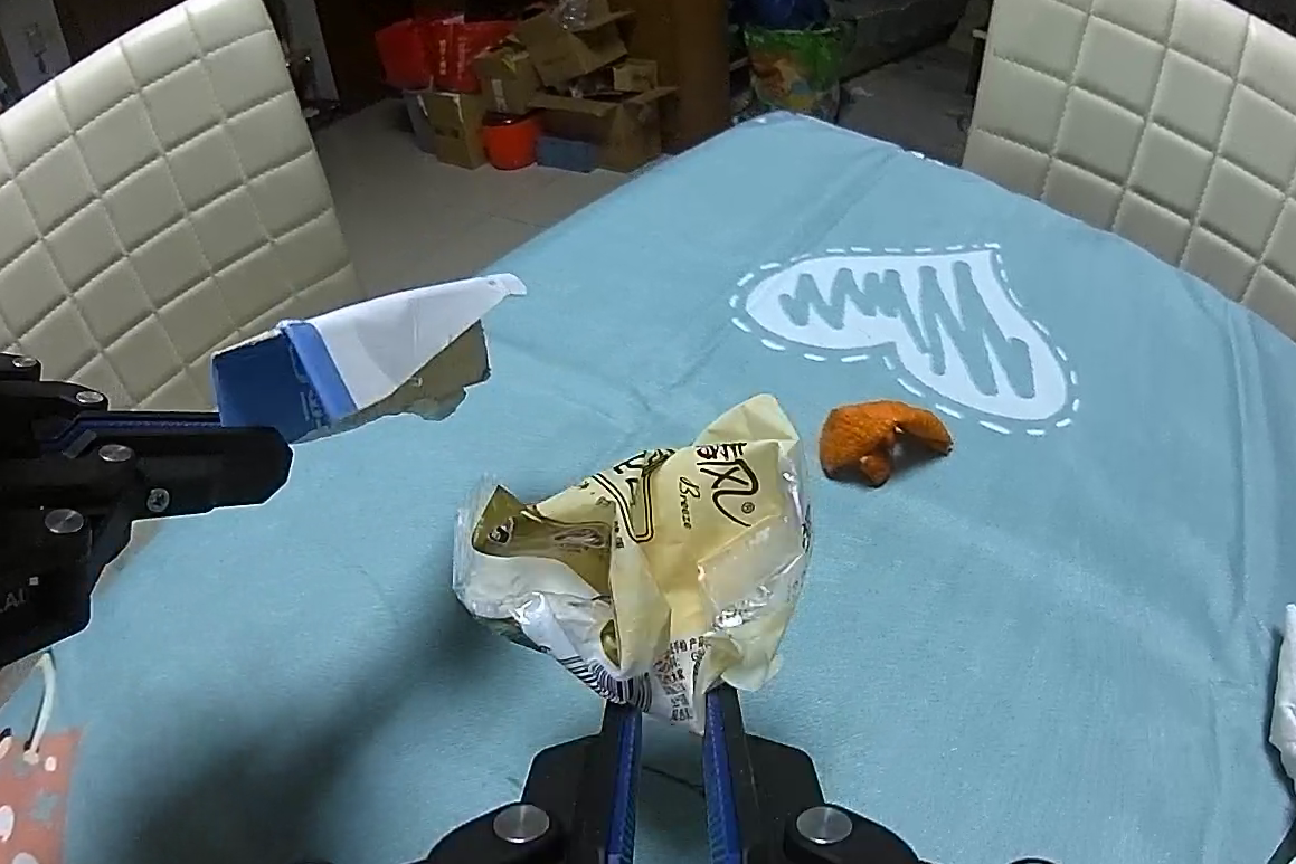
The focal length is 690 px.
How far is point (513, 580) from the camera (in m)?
0.112
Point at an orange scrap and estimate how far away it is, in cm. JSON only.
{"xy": [860, 436], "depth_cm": 23.2}
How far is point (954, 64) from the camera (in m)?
2.934
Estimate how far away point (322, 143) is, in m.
2.543
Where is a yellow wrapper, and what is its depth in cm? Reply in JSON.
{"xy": [655, 577], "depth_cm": 10.8}
